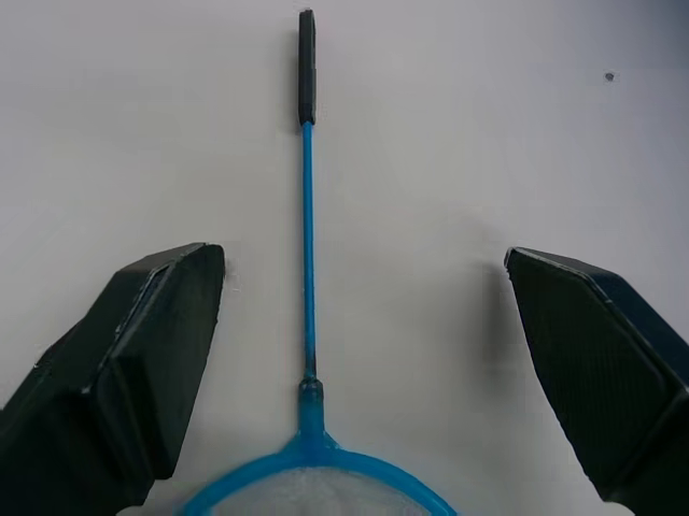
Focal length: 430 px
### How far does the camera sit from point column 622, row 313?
63 mm

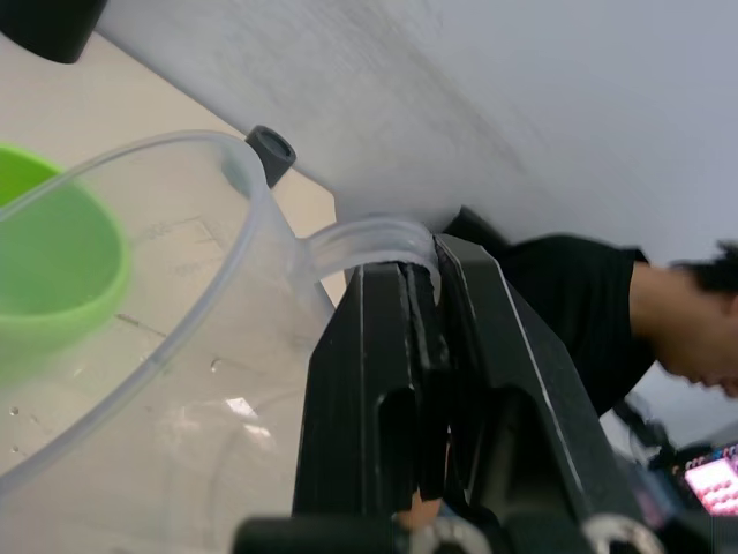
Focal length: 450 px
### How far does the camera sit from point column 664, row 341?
817 mm

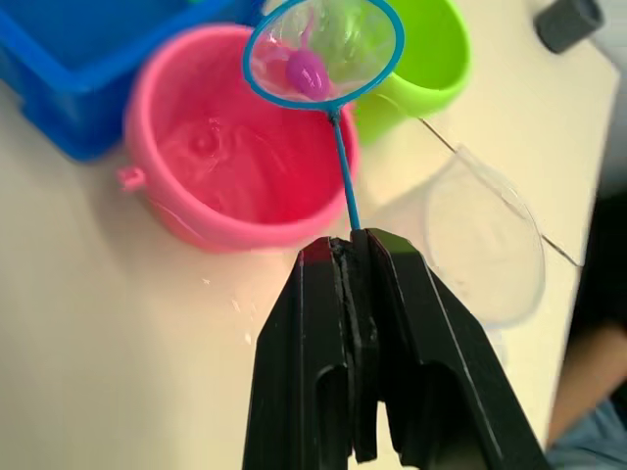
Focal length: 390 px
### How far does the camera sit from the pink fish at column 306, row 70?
175 mm

